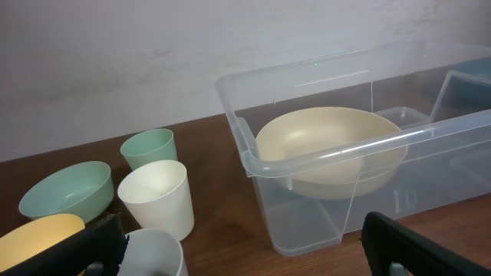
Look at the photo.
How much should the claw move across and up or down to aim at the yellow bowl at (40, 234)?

9.9 inches left / 6.6 inches down.

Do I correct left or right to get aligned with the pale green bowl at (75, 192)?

Left.

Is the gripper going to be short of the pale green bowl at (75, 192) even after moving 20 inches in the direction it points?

No.

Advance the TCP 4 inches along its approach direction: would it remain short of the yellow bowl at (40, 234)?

Yes.

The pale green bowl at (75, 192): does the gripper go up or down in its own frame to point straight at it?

Down.

